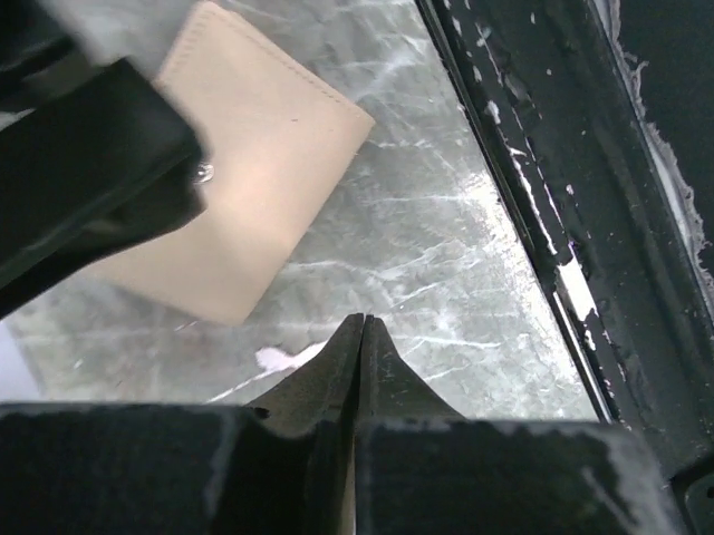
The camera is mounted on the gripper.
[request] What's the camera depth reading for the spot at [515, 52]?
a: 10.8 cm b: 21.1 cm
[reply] b
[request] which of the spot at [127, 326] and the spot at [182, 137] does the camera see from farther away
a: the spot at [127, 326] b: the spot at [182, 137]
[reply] a
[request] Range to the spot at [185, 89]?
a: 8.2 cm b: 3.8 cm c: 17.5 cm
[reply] c
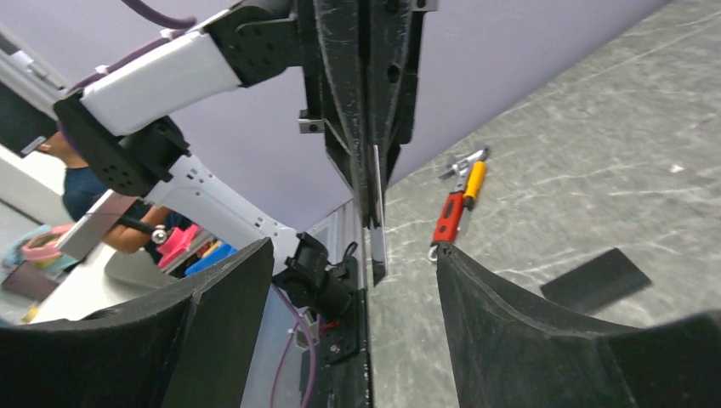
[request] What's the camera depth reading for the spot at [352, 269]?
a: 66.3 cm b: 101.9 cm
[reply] a
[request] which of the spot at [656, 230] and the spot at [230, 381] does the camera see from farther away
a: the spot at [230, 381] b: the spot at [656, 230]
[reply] b
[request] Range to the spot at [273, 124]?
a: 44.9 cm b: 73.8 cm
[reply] b
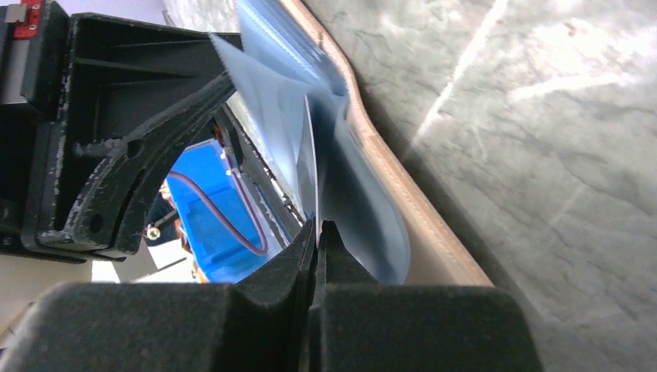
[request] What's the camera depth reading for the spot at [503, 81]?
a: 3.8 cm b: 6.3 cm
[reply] b
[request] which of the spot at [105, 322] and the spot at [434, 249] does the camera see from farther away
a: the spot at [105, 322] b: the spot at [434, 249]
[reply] b
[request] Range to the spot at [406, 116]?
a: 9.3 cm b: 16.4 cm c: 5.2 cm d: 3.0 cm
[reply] a
